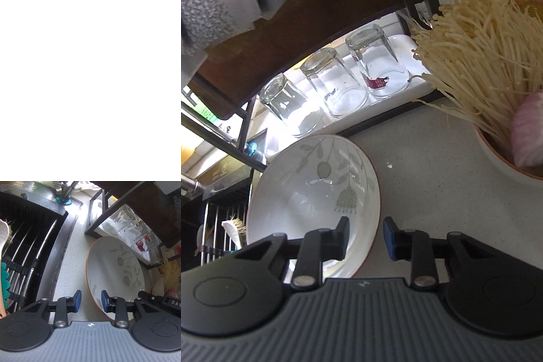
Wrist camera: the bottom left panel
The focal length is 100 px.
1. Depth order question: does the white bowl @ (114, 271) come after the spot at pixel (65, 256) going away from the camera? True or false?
True
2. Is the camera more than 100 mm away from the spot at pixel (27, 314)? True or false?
False
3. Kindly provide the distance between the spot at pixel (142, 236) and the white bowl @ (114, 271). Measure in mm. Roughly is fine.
Approx. 175 mm
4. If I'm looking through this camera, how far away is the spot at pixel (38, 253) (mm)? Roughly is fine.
Approx. 168 mm
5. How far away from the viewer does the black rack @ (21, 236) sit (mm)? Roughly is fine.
Approx. 215 mm
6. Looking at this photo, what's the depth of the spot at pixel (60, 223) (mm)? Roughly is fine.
Approx. 203 mm
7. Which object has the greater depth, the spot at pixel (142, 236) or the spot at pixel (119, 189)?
The spot at pixel (142, 236)
